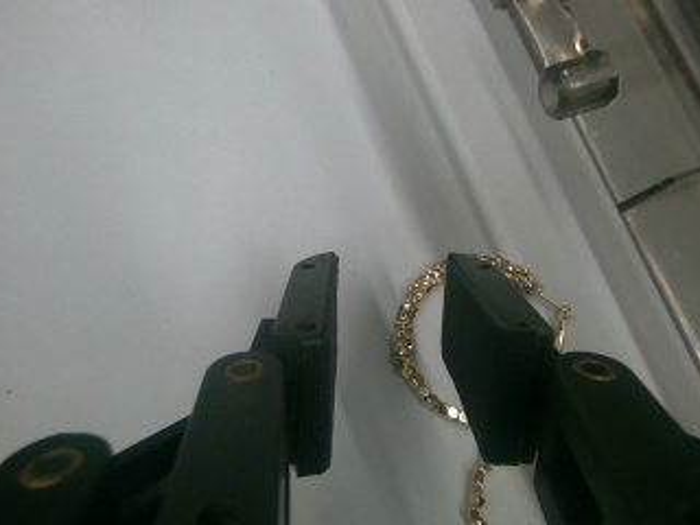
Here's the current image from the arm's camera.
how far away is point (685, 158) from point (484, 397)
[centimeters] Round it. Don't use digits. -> Twelve centimetres
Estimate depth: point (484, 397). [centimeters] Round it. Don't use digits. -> Seven centimetres
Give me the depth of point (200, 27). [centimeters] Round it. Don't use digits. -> Fourteen centimetres
